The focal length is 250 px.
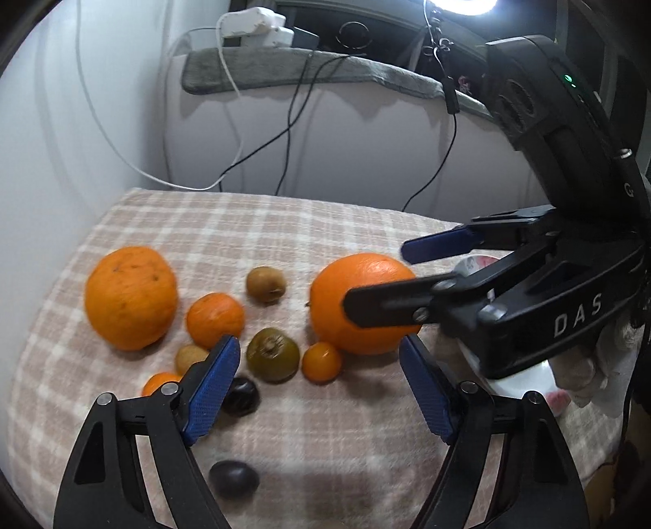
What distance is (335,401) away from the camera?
0.462 ft

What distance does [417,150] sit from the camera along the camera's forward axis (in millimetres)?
399

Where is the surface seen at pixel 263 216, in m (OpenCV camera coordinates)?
(-0.063, -0.059, 0.260)

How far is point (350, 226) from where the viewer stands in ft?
0.902

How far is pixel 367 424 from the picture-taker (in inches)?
5.15

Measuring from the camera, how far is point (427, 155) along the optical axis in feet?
1.332

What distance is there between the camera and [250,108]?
0.337 metres

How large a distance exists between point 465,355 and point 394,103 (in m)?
0.391

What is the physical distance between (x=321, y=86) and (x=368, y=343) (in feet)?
1.250

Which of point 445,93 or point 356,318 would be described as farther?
point 445,93

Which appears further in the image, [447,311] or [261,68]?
[261,68]

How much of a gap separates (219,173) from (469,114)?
484 millimetres

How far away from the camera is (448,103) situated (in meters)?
0.307

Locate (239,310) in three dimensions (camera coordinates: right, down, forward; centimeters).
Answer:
(-5.1, 2.5, 15.0)

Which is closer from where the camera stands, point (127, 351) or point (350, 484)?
point (350, 484)

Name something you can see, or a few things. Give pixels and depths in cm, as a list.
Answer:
- kumquat (321, 362): 13.8 cm
- green-brown fruit (272, 353): 13.3 cm
- mandarin (215, 318): 13.7 cm

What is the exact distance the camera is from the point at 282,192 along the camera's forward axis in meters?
0.461

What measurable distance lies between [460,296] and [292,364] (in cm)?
10.4
